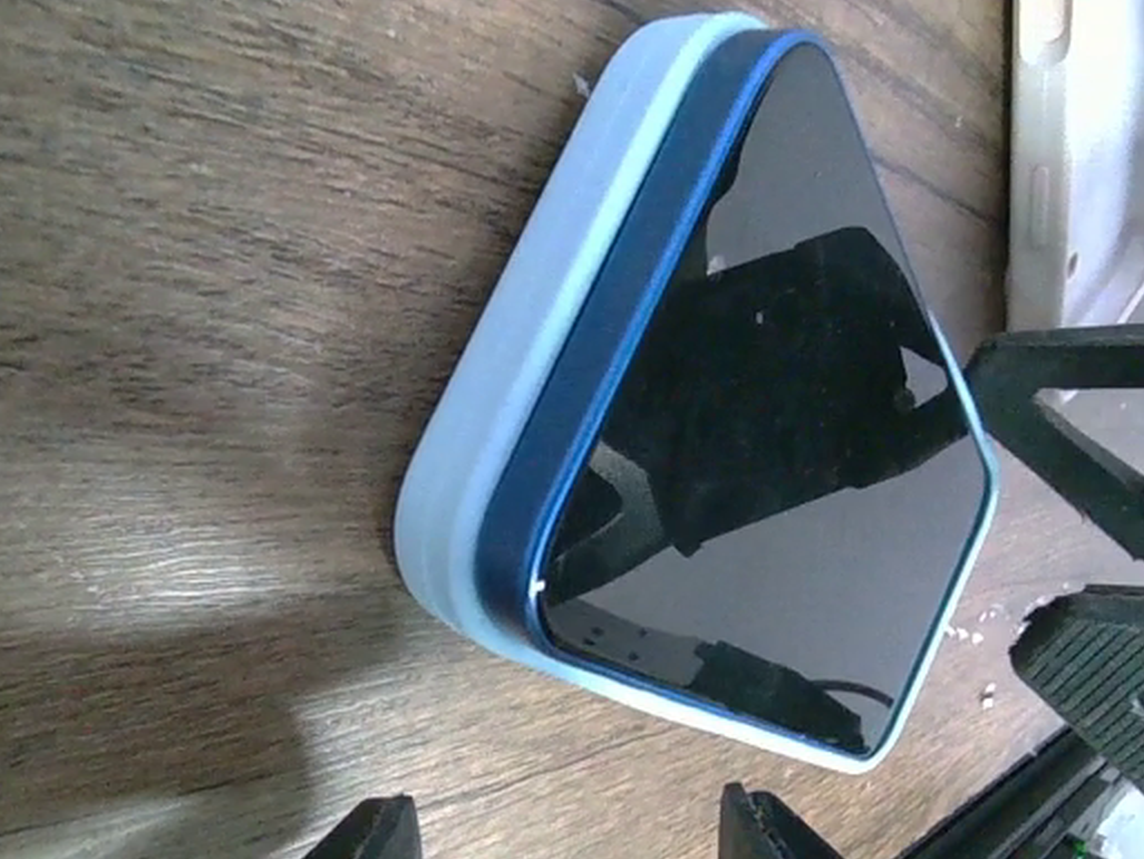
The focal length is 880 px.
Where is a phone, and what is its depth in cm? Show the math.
Location: (737, 498)
Opposite edges: (613, 697), (856, 126)
Apparent size = √((856 - 613)² + (697 - 126)²) = 621 px
Actual size ≈ 7.2 cm
Distance from the camera = focal length × actual size / apparent size = 880 × 7.2 / 621 = 10.2 cm
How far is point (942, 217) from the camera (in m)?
0.164
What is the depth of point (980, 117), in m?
0.163
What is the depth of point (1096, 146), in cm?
20.6
